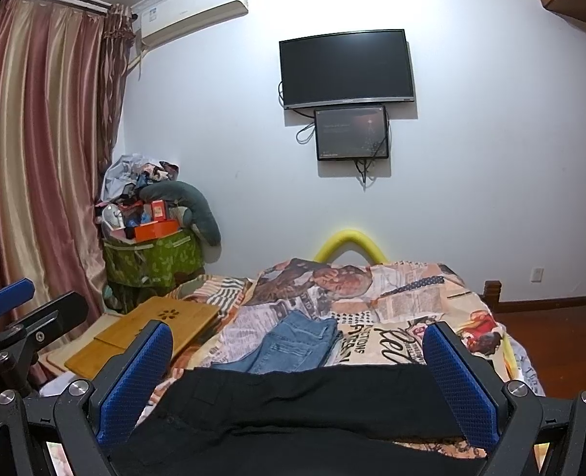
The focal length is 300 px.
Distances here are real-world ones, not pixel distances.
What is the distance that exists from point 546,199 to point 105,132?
3.01 meters

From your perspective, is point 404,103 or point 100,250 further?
point 100,250

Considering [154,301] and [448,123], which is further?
[448,123]

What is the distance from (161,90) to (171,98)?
12.9 centimetres

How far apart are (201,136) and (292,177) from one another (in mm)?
685

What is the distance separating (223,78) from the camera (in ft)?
5.62

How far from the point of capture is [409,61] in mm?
1339

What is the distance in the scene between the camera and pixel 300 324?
81.1cm

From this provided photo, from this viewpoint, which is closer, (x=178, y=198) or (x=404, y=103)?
(x=404, y=103)

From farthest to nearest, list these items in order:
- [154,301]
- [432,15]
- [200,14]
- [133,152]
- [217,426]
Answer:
[133,152] > [200,14] > [432,15] > [154,301] > [217,426]

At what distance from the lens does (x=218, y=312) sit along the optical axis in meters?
1.03

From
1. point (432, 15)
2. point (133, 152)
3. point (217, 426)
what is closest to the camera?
point (217, 426)

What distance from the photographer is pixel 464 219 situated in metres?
1.54

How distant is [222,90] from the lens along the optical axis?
173.5 centimetres

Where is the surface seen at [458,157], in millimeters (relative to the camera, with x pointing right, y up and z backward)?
(925, 454, -1458)

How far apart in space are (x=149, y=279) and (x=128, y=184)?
2.319 ft

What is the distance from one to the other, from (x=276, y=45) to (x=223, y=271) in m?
1.55

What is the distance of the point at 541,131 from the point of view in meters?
1.24

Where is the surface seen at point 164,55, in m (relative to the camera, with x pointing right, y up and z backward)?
(-0.957, 1.360, -1.782)

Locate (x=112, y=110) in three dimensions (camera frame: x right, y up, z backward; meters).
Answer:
(-1.356, 0.962, -1.805)

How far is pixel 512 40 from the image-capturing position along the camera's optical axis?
1136 millimetres

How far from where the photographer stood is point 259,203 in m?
1.86

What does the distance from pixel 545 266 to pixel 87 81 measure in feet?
11.09
